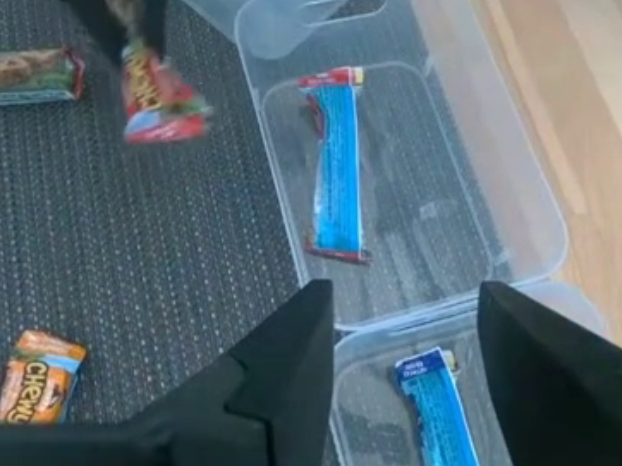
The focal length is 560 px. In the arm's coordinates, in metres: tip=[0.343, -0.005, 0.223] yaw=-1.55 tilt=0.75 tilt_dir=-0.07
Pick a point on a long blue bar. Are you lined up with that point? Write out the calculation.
Long blue bar: pixel (339, 164)
Spot straight below the gripper: (329, 398)
Offset right in the image ~ 0.003 m
Offset up in the image ~ 0.138 m
Image right, in the arm's axes = (cos(yaw), sin(yaw)) = (cos(-1.55), sin(-1.55)) = (0.021, -1.000)
Image up, in the arm's axes = (-sin(yaw), cos(yaw)) = (1.000, 0.021)
Move = offset right * image right + offset up * image up = 0.003 * (0.021, -1.000) + 0.138 * (1.000, 0.021) = (0.138, 0.000) m
Target = tip + move = (0.343, -0.005) + (0.138, 0.000) = (0.481, -0.005) m
Distance to move = sqrt(0.138**2 + 0.000**2) = 0.138 m
Lined up (within 0.02 m)? 0.138 >= 0.02, so no
